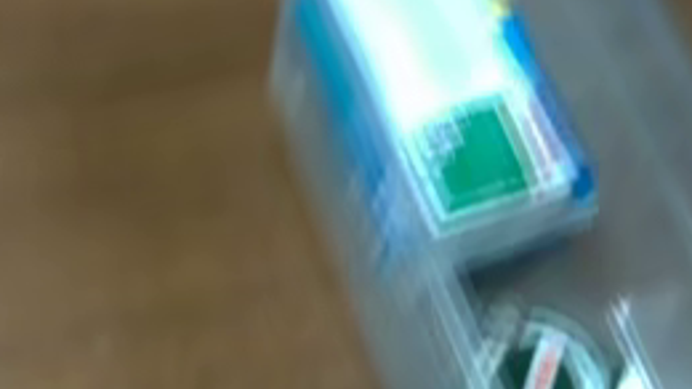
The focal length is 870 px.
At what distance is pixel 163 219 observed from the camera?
35.1 cm

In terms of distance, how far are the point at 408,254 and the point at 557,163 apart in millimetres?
57

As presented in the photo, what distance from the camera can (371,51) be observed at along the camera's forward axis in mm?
287

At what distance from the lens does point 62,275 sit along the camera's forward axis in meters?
0.331

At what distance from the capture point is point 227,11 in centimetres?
40.9

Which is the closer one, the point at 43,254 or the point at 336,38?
the point at 336,38

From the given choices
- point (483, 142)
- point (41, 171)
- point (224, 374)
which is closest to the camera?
point (483, 142)

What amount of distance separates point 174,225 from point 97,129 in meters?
0.052

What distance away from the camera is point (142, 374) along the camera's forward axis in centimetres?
31.8

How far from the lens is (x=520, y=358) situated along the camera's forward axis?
32.1 centimetres

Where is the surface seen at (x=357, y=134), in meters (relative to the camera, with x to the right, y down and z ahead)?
(0.005, -0.020, 0.302)

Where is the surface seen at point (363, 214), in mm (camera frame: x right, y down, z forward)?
(7, 8, 321)

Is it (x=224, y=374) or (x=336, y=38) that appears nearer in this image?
(x=336, y=38)

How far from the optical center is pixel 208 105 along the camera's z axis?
383 mm

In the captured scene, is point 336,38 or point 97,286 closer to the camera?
point 336,38

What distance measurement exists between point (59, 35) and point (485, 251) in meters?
0.200

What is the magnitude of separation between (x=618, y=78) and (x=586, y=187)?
0.206 ft

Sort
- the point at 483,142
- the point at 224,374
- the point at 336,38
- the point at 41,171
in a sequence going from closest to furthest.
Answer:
the point at 483,142
the point at 336,38
the point at 224,374
the point at 41,171

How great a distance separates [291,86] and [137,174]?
72 mm

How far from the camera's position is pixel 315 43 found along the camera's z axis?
1.065 ft

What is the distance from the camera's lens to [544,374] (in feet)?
1.045

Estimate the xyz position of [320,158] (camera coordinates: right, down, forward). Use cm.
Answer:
(-0.9, -1.3, 35.0)

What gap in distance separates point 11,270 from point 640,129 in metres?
0.247
